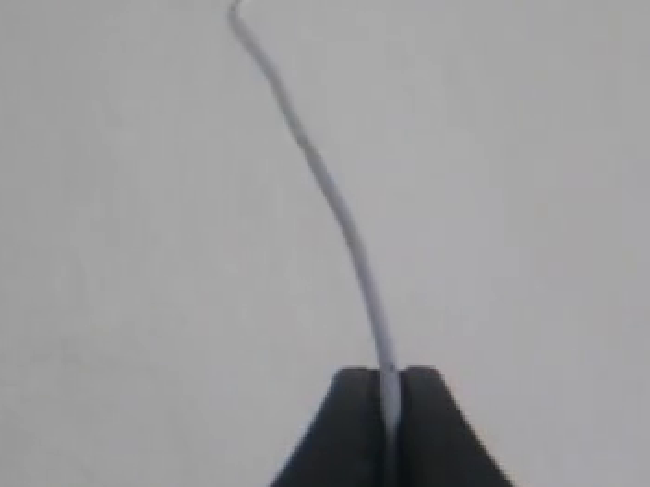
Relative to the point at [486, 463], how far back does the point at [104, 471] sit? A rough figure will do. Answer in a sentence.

The depth gap between the point at [486, 463] and the farther point at [104, 471] is 5 inches.

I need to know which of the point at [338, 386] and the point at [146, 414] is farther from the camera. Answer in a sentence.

Out of the point at [338, 386] and the point at [146, 414], the one further from the camera is the point at [146, 414].

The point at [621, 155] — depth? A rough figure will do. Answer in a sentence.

The image puts the point at [621, 155] at a depth of 12 inches.

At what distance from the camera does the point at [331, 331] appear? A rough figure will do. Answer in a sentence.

The camera depth at the point at [331, 331] is 10 inches.

